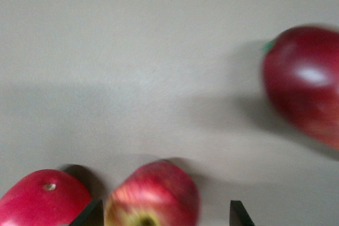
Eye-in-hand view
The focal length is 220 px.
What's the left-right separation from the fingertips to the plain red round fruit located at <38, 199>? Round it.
left by 0.10 m
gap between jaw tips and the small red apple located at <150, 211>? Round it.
0.03 m
